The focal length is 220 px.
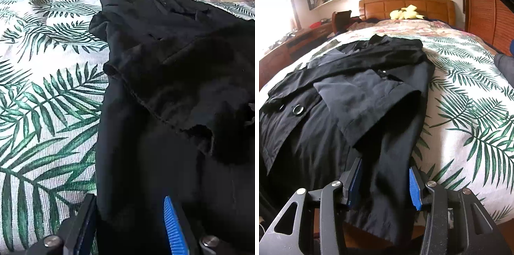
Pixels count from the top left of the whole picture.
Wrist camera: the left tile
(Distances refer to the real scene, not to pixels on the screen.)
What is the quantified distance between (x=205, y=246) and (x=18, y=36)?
0.32 meters

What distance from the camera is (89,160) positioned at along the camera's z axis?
133mm

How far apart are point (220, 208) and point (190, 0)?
592 mm

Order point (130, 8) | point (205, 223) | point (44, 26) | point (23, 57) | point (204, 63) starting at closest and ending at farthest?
point (205, 223)
point (204, 63)
point (23, 57)
point (44, 26)
point (130, 8)

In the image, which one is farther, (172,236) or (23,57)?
(23,57)

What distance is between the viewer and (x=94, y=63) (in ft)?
0.66

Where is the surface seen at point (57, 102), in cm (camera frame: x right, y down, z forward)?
(-5.5, -2.0, 16.3)

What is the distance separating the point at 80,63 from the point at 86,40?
10.4 cm

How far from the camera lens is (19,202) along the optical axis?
109mm

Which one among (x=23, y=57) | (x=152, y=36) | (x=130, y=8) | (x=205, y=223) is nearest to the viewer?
(x=205, y=223)

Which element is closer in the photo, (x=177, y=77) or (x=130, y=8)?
(x=177, y=77)

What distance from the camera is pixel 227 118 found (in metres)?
0.14

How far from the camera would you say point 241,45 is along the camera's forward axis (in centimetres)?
26.6

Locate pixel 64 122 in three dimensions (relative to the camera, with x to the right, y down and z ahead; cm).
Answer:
(-4.6, -0.4, 15.1)

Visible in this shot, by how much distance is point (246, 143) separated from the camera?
0.532ft

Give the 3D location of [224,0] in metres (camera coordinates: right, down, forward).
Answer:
(0.415, -0.567, 0.755)

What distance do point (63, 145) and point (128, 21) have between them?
23.9 cm

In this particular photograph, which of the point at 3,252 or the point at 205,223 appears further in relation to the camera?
the point at 205,223

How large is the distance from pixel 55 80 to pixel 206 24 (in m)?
0.39

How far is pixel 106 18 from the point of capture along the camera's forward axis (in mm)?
299

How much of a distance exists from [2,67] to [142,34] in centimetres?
16.6

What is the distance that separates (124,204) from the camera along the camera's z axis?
0.11 metres

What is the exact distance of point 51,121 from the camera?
151 mm
